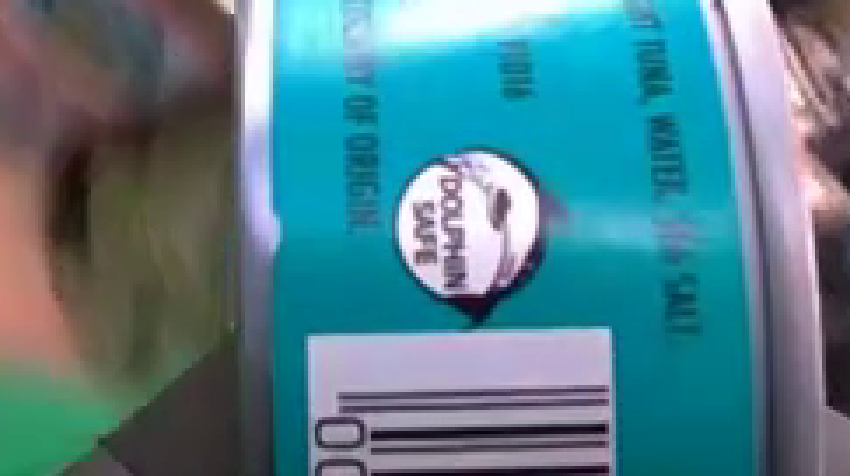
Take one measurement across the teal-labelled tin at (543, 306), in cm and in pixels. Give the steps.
Real span ≈ 3.3 cm
Edge pixels: (243, 321), (812, 294)
Apparent span = √((812 − 243)² + (321 − 294)²) = 570 px
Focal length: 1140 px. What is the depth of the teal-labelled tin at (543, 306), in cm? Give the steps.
Distance = focal length × real span / apparent span = 1140 × 3.3 / 570 = 6.6 cm
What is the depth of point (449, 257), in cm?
6.6
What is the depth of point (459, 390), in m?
0.06
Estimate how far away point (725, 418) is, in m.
0.06
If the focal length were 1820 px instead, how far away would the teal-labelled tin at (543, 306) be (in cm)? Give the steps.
Distance = focal length × real span / apparent span = 1820 × 3.3 / 570 = 10.5 cm
